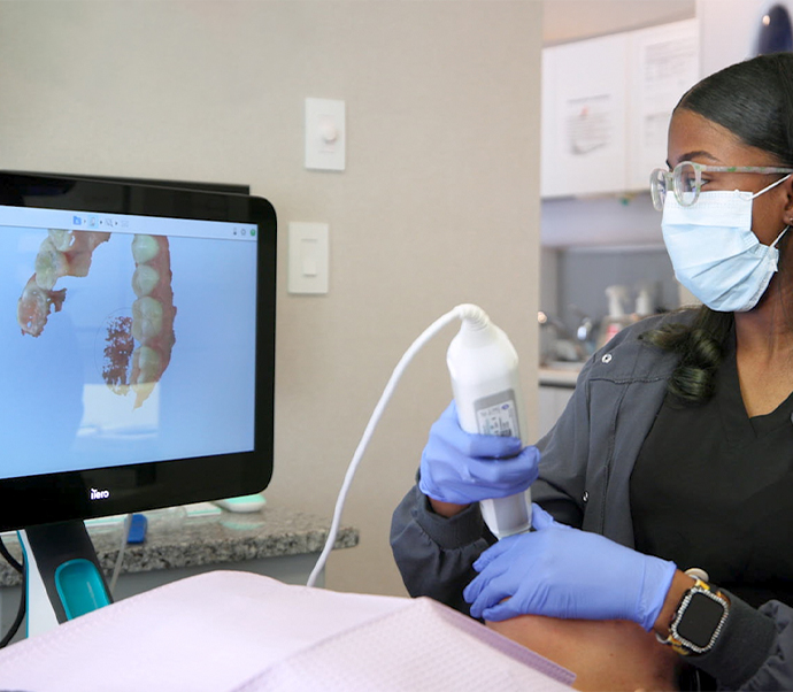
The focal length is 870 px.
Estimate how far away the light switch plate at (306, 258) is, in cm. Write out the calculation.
Opposite edges: (309, 221), (308, 295)
Actual size ≈ 14.2 cm
Size in the image = sqrt((309 - 308)^2 + (295 - 221)^2) = 74 px
Depth = focal length * actual size / size in the image = 870 * 14.2 / 74 = 166.9 cm
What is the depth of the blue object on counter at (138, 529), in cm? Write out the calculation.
Opposite edges: (140, 513), (135, 545)
Actual size ≈ 4.3 cm
Size in the image = sqrt((140 - 135)^2 + (545 - 513)^2) = 32 px
Depth = focal length * actual size / size in the image = 870 * 4.3 / 32 = 116.9 cm
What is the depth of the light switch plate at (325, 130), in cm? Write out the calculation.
Opposite edges: (325, 98), (325, 170)
Actual size ≈ 14.0 cm
Size in the image = 170 - 98 = 72 px
Depth = focal length * actual size / size in the image = 870 * 14.0 / 72 = 169.2 cm
